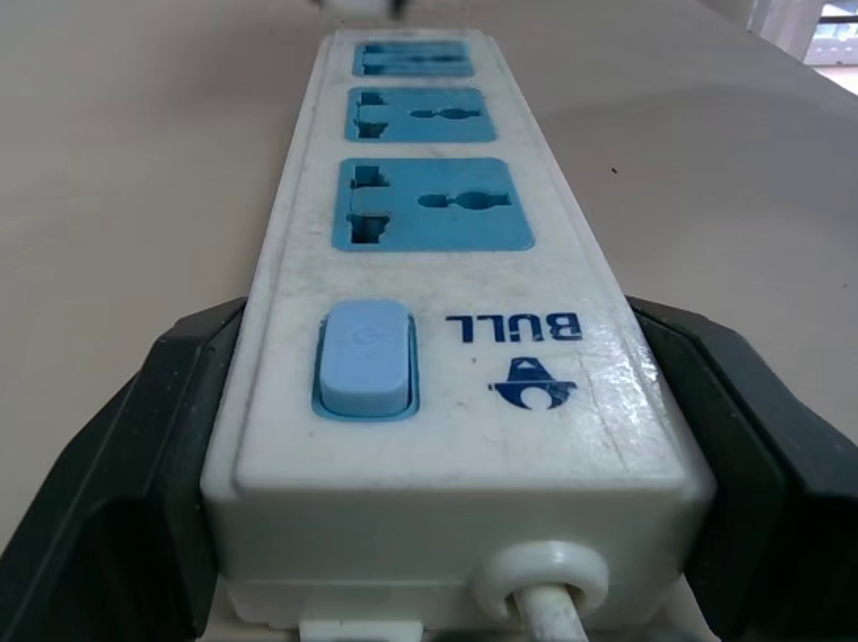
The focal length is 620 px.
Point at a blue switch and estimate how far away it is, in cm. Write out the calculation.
Location: (366, 349)
Edges: (319, 360), (412, 360)
Span in pixels = 412 - 319 = 93 px
True span ≈ 1.1 cm
Depth = focal length · true span / span in pixels = 620 · 1.1 / 93 = 7.3 cm
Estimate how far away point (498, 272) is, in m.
0.095
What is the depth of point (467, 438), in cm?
7.1
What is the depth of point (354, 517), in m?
0.067
